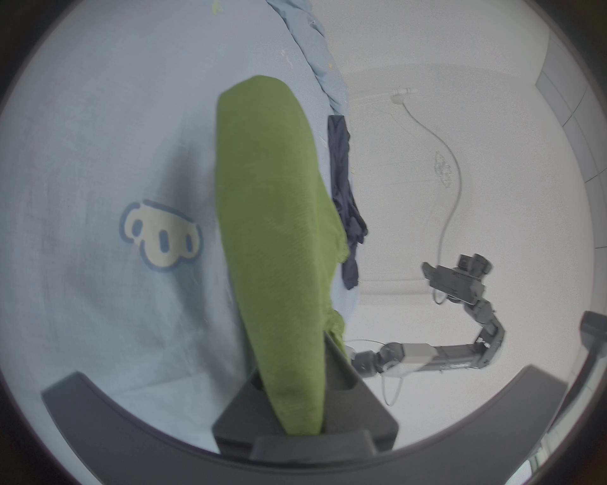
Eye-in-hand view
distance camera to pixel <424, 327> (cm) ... 68.5
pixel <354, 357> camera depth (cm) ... 39.4
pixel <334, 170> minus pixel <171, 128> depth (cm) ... 40.3
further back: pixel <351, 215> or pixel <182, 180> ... pixel <351, 215>
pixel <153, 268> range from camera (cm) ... 7.3
